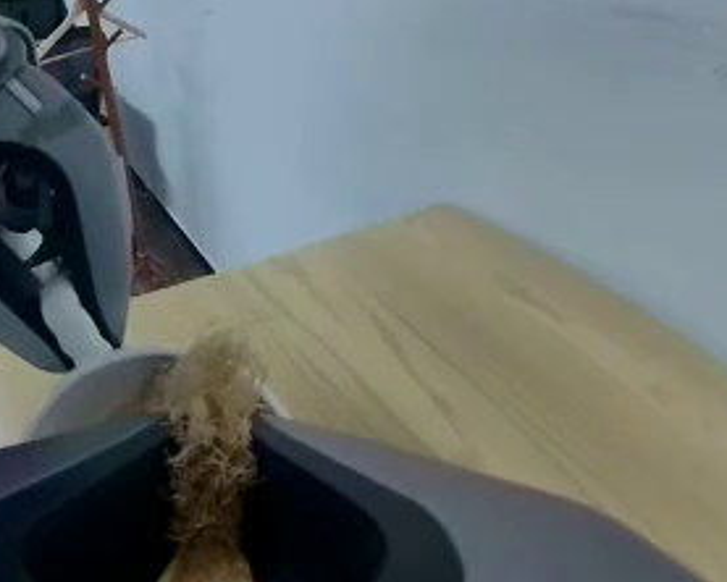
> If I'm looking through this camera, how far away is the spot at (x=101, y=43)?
Maybe 0.714 m.
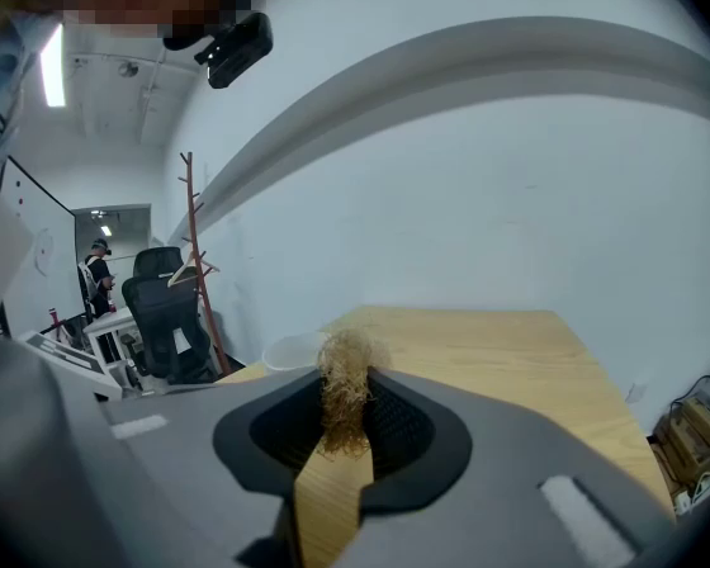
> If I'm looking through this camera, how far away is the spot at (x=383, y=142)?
Maybe 0.499 m.
